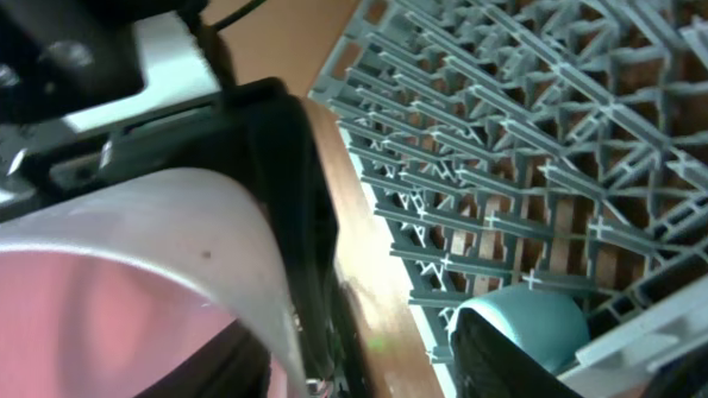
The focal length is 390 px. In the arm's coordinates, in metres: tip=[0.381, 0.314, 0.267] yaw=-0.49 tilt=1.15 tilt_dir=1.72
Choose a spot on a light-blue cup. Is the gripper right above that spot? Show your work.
Light-blue cup: at (536, 316)
Where the gripper would land: (637, 337)
Offset right in the image ≈ -0.066 m
Offset up in the image ≈ 0.015 m
Image right, in the arm's axes = (cos(yaw), sin(yaw)) = (cos(-0.49), sin(-0.49)) = (0.882, -0.471)
Image up, in the arm's axes = (-sin(yaw), cos(yaw)) = (0.471, 0.882)
Move = offset right * image right + offset up * image up = -0.066 * (0.882, -0.471) + 0.015 * (0.471, 0.882) = (-0.051, 0.044) m
Target = tip + move = (0.381, 0.314) + (-0.051, 0.044) = (0.330, 0.358) m
Distance to move = sqrt((-0.051)^2 + 0.044^2) = 0.067 m
Lined up (within 0.02 m)? 0.067 >= 0.02, so no
